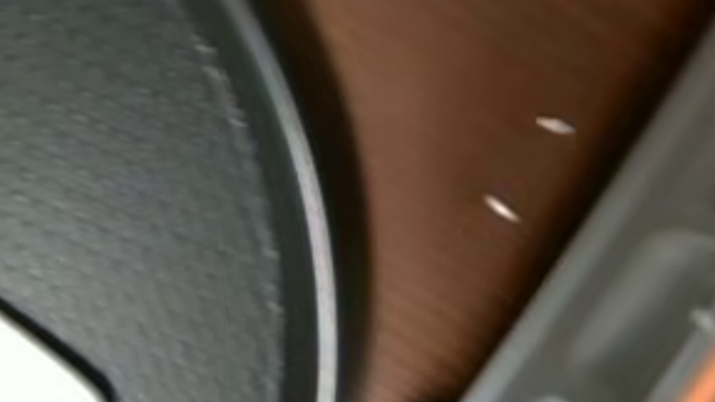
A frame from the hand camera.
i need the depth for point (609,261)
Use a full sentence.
The estimated depth of point (609,261) from the camera is 18.2 centimeters.
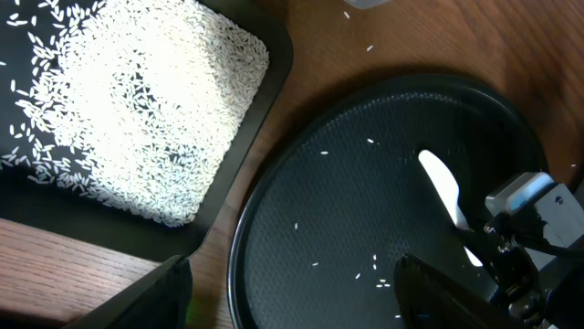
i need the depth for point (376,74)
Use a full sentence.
The estimated depth of point (376,74) from the camera is 25.8 centimeters.
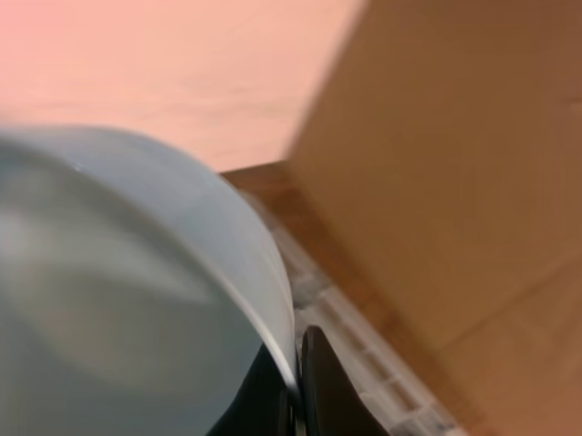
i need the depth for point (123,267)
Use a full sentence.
The estimated depth of point (123,267) from the camera is 14.1 centimeters.
